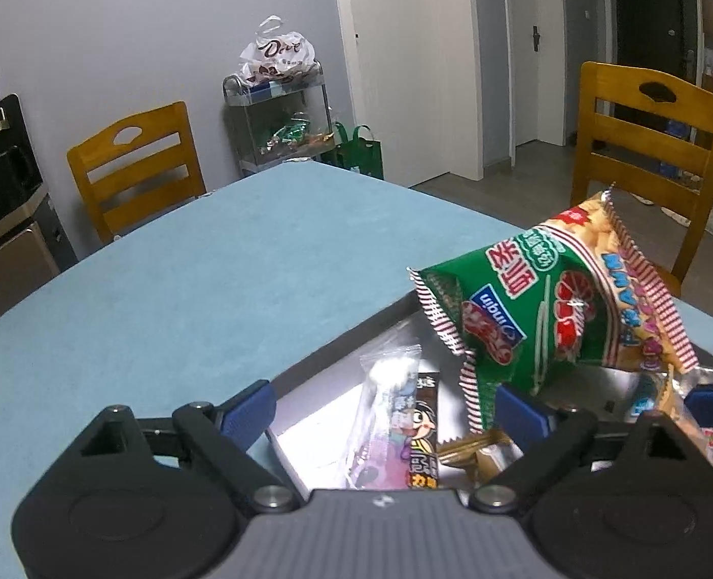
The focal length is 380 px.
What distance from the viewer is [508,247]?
0.17 metres

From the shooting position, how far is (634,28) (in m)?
2.17

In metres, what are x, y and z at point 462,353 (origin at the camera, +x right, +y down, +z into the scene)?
(0.052, 0.032, 0.184)

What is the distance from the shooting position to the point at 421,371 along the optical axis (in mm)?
193

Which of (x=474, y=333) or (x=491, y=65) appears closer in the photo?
(x=474, y=333)

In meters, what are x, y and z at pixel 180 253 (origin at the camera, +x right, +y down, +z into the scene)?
(-0.205, -0.042, 0.414)

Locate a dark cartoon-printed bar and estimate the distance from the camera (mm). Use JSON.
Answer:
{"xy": [424, 439], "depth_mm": 159}

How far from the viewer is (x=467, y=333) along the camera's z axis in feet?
0.60

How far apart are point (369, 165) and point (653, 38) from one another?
313.5cm

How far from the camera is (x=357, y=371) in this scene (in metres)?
0.21

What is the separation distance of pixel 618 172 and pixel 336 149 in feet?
3.52

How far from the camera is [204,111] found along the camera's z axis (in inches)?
47.41

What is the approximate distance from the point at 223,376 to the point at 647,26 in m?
4.03

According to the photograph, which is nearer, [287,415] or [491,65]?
[287,415]

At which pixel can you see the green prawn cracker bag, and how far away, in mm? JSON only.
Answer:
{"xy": [543, 307], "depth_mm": 148}

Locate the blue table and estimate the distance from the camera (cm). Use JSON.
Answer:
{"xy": [183, 282], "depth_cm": 36.0}

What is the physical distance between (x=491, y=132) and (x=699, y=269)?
1.52 m

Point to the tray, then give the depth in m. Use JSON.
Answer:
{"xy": [345, 335], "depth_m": 0.206}

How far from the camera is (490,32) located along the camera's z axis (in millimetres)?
1821

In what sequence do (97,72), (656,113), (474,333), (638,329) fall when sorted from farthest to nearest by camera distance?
1. (97,72)
2. (656,113)
3. (474,333)
4. (638,329)

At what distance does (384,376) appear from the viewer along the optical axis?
0.636 feet

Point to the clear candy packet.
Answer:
(383, 413)
